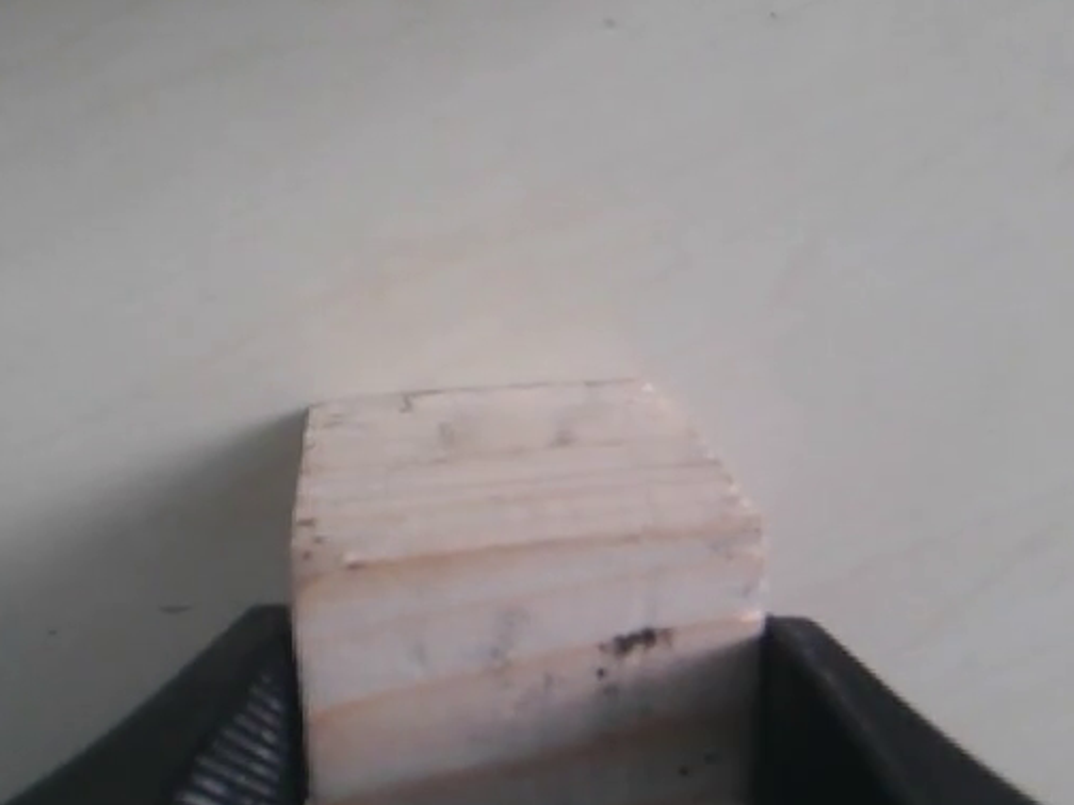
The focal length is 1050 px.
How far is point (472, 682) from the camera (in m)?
0.10
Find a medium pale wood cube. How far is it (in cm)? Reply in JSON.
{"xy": [527, 563], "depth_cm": 10.2}
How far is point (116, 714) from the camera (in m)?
0.15
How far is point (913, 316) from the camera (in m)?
0.15
